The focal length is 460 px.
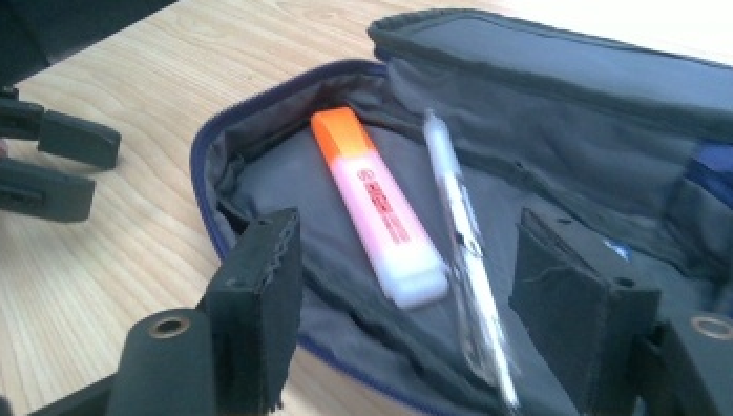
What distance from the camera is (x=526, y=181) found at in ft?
0.67

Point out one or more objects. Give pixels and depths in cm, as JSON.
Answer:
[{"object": "orange highlighter", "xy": [383, 211], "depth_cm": 18.8}, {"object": "open grey fabric pencil case", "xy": [580, 101], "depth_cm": 18.9}]

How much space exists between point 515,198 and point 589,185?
0.03m

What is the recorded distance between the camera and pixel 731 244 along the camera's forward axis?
14.9 cm

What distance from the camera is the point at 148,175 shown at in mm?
266

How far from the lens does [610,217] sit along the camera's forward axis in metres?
0.18

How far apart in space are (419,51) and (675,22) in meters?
0.18

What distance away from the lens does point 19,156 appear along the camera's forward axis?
0.29 meters

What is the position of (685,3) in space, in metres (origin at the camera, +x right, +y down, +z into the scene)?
(0.210, -0.135, 0.298)

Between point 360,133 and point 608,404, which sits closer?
point 608,404

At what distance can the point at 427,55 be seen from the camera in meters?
0.24

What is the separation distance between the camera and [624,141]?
0.590ft

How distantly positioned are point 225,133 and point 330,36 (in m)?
0.16

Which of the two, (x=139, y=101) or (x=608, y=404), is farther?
(x=139, y=101)

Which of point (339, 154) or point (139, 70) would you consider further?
point (139, 70)

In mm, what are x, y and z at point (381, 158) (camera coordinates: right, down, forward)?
(7, -24, 219)

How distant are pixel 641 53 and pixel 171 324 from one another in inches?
10.04

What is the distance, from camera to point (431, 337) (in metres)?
0.16
